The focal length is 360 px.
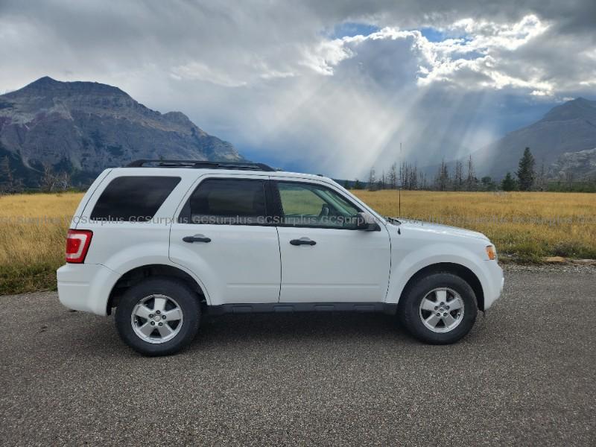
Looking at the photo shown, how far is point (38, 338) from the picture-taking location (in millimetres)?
3996

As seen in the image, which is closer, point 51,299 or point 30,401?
point 30,401

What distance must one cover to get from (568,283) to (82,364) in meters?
7.25

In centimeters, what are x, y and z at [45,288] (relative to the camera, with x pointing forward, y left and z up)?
(590, 414, -107)

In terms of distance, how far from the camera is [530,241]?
31.1 ft

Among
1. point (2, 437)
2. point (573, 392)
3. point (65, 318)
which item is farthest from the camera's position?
point (65, 318)

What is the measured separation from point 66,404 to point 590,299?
658 centimetres

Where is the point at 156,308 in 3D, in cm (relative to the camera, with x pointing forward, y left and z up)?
(351, 138, -83)

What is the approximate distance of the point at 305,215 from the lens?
385 centimetres

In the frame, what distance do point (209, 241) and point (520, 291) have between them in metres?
5.00

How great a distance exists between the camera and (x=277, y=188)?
3.80 metres

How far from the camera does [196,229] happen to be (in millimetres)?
3564

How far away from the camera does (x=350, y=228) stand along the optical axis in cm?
375

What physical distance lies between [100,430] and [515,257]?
27.8ft

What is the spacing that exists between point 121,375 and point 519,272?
278 inches

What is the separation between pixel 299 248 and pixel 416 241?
1.25 meters

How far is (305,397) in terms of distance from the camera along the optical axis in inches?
112

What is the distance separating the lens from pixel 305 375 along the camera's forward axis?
3.19 m

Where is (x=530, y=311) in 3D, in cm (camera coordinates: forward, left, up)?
(484, -313, -118)

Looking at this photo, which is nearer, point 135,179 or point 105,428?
point 105,428

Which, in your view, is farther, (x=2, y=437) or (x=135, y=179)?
(x=135, y=179)

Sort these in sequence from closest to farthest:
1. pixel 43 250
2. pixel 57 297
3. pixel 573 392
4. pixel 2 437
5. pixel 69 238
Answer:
pixel 2 437
pixel 573 392
pixel 69 238
pixel 57 297
pixel 43 250

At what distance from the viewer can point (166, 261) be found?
349 cm
